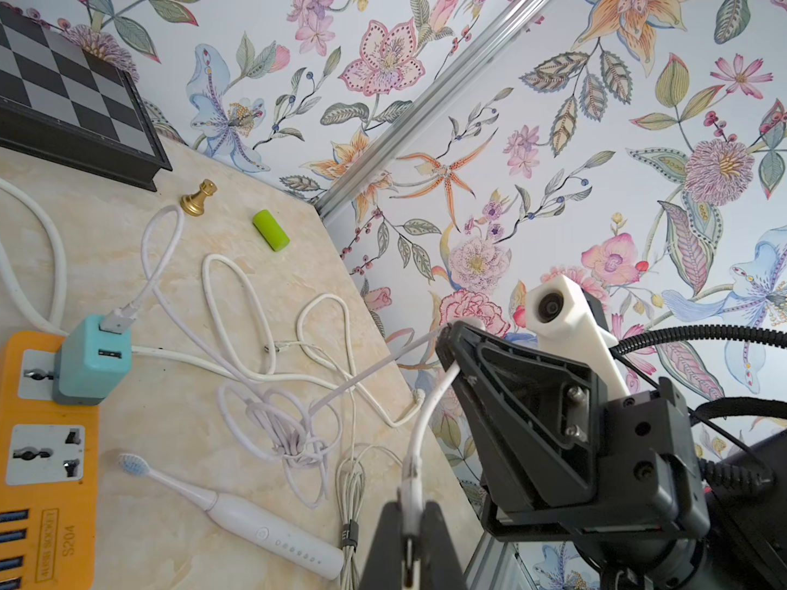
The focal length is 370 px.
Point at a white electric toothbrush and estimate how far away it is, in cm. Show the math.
Pixel: (231, 511)
Edges: (119, 456), (341, 567)
Apparent size = √((341 - 119)² + (567 - 456)²) = 248 px
True size ≈ 20.7 cm
Distance from the camera = focal length × true size / apparent size = 370 × 20.7 / 248 = 30.9 cm
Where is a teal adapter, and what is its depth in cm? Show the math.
Pixel: (94, 358)
Edges: (89, 404), (97, 314)
Apparent size = √((97 - 89)² + (404 - 314)²) = 90 px
True size ≈ 5.6 cm
Distance from the camera = focal length × true size / apparent size = 370 × 5.6 / 90 = 23.0 cm
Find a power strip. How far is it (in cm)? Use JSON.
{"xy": [25, 543], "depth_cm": 19.1}
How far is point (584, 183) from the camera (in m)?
0.672
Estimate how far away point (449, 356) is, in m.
0.150
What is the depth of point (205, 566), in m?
0.278
